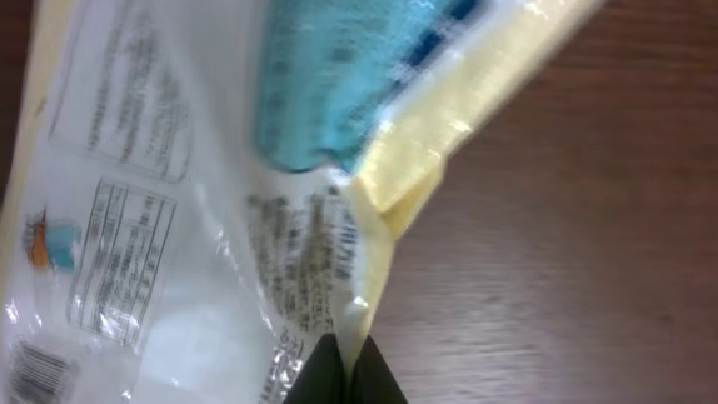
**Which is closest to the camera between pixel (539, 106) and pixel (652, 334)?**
Looks like pixel (539, 106).

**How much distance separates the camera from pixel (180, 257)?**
Maybe 13.6 cm.

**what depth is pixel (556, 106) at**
15.1 cm, roughly.

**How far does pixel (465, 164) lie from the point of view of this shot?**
Close to 14.9 cm.

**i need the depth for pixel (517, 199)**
Roughly 15.5 cm from the viewpoint.

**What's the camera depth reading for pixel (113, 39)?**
Around 12.3 cm.

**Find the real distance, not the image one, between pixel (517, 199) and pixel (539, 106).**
I'd say 3.5 cm.

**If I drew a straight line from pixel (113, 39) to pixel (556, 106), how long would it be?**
Roughly 15.2 cm in a straight line.

